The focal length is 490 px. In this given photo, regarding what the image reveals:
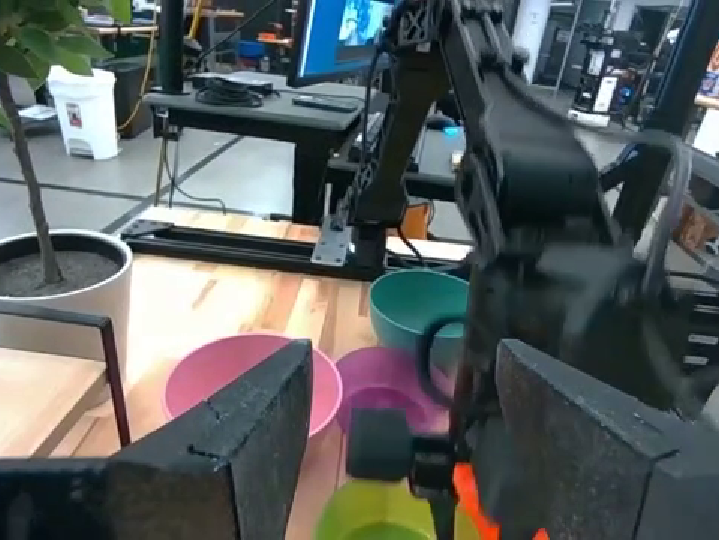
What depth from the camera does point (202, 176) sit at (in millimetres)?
3508

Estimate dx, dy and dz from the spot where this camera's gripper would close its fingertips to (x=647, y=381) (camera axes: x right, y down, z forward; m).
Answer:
(0.116, 0.029, 0.102)

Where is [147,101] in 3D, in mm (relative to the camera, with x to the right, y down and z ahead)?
(-483, -384, 1106)

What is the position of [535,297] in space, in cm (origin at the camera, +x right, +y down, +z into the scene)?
(8.3, 1.3, 22.8)

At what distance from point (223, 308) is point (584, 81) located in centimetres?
513.7

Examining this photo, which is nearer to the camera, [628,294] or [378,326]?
[628,294]

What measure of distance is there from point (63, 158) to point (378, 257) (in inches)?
147.43

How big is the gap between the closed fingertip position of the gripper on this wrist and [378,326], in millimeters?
436

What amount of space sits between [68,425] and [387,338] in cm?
33.3

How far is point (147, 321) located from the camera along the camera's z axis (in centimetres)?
59.8

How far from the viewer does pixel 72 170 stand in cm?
343.3

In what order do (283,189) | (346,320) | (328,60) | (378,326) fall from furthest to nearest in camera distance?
(283,189) > (328,60) > (346,320) > (378,326)

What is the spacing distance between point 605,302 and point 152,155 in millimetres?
4232

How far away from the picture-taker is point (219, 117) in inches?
43.09

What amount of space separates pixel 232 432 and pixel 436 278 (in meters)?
0.581

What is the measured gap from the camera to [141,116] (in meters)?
4.406

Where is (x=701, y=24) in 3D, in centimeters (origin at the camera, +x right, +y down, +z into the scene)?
(40.4, -28.9, 56.7)

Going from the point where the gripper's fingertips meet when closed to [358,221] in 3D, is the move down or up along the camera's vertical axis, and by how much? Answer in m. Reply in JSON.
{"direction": "up", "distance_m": 0.090}

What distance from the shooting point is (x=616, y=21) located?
4523 millimetres

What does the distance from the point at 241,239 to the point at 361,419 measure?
541 millimetres

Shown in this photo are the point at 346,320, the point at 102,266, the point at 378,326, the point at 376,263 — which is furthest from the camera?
the point at 376,263

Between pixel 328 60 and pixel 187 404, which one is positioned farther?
pixel 328 60

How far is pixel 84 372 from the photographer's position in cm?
29.7

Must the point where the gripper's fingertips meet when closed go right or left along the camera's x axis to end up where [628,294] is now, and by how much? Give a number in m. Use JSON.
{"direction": "right", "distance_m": 0.106}

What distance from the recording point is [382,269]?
74.6 cm

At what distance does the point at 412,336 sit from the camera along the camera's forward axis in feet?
1.697

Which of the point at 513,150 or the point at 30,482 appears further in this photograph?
the point at 513,150
